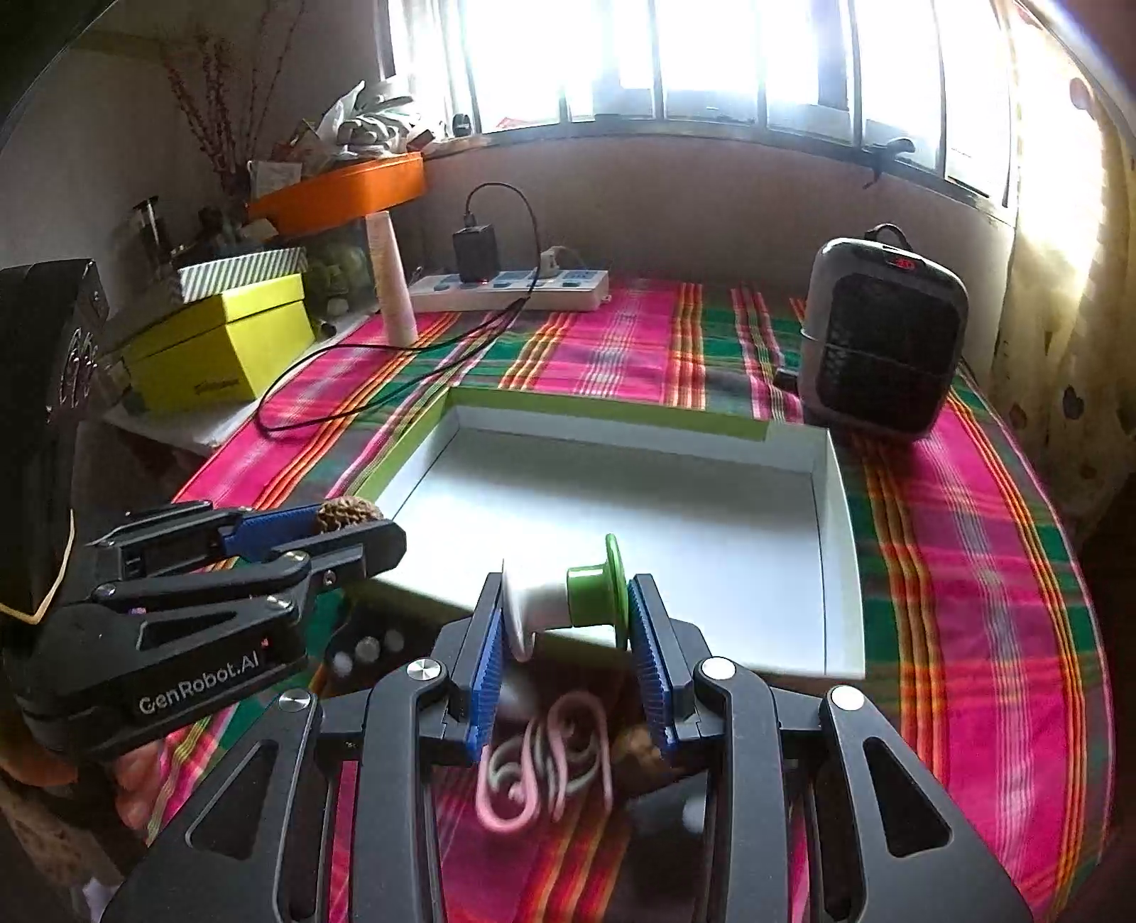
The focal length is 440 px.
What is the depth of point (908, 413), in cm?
22.8
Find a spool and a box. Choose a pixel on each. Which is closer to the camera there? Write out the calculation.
Spool: at (542, 597), depth ≈ 10.8 cm
Box: at (222, 347), depth ≈ 34.5 cm
Depths: 10.8 < 34.5
Answer: spool
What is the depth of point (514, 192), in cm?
54.8
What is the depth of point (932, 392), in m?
0.210
